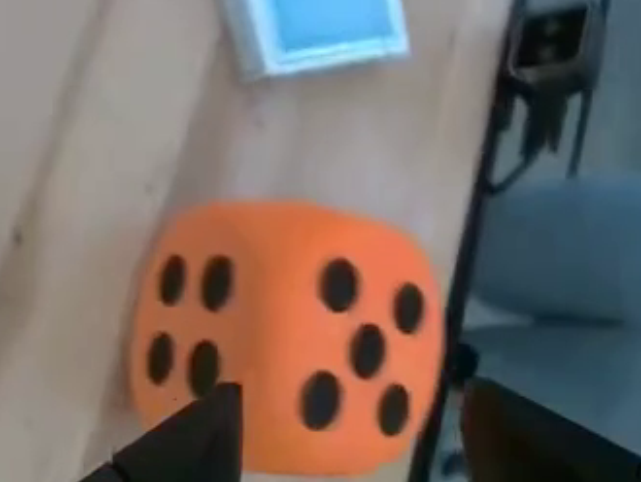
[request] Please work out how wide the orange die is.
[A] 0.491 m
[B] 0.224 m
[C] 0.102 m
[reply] [C] 0.102 m
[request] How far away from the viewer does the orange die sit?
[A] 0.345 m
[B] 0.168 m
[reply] [B] 0.168 m
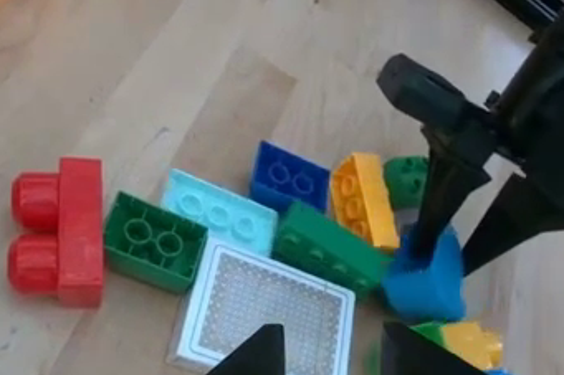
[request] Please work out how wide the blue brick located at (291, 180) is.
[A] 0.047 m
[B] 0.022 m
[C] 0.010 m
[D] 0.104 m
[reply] [A] 0.047 m
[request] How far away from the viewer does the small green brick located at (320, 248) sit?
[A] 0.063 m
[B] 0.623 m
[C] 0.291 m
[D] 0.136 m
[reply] [C] 0.291 m
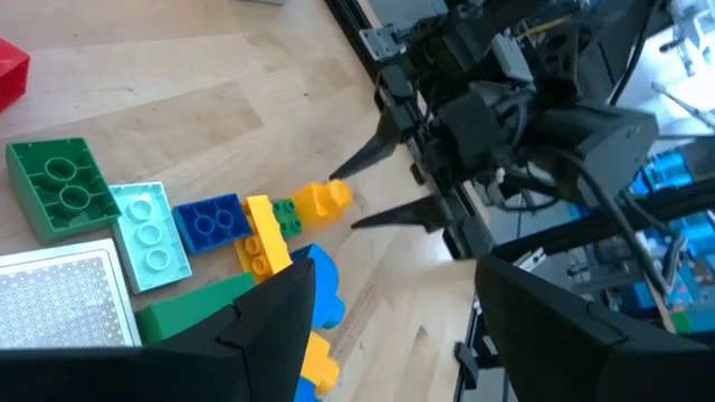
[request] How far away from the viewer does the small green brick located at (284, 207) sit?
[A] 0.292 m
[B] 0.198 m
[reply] [A] 0.292 m
